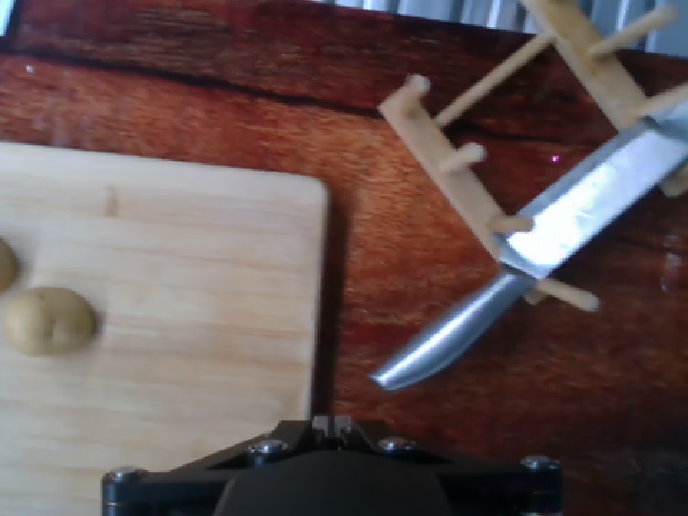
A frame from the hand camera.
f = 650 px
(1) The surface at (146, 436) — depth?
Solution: about 40.9 centimetres
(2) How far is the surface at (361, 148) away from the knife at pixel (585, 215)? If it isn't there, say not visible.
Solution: about 14.3 centimetres
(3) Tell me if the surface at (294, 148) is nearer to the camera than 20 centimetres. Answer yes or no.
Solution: no
